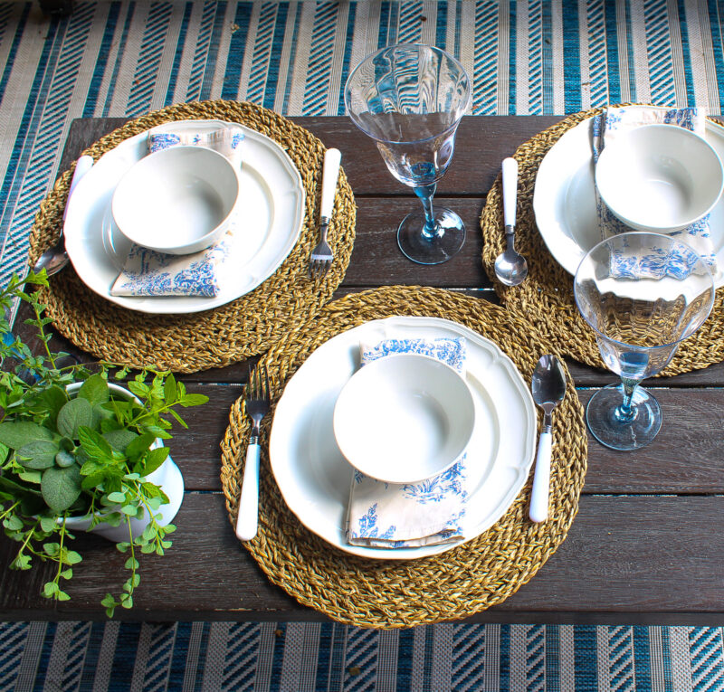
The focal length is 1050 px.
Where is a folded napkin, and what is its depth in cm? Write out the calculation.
Position in the image: (415, 499)
Opposite edges: (401, 546), (428, 340)
Size in pixels = sqrt((428 - 401)^2 + (546 - 340)^2) = 208 px
Actual size ≈ 20.2 cm
Distance = focal length * actual size / size in pixels = 1050 * 20.2 / 208 = 102.0 cm
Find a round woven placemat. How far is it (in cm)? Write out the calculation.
Position in the image: (416, 577)
Opposite edges: (340, 620), (495, 306)
Size in pixels = sqrt((495 - 340)^2 + (620 - 306)^2) = 350 px
Actual size ≈ 34.9 cm
Distance = focal length * actual size / size in pixels = 1050 * 34.9 / 350 = 104.7 cm
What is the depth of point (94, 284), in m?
1.178
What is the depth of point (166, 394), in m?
0.970
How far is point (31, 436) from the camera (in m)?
0.954
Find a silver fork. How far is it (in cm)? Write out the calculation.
Position in the image: (252, 455)
Opposite edges: (245, 540), (260, 366)
Size in pixels = sqrt((260 - 245)^2 + (540 - 366)^2) = 175 px
Actual size ≈ 17.8 cm
Distance = focal length * actual size / size in pixels = 1050 * 17.8 / 175 = 106.8 cm
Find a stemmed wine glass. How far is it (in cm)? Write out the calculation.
Position in the image: (414, 134)
Opposite edges: (399, 45), (437, 262)
Size in pixels = sqrt((437 - 399)^2 + (262 - 45)^2) = 220 px
Actual size ≈ 24.2 cm
Distance = focal length * actual size / size in pixels = 1050 * 24.2 / 220 = 115.5 cm
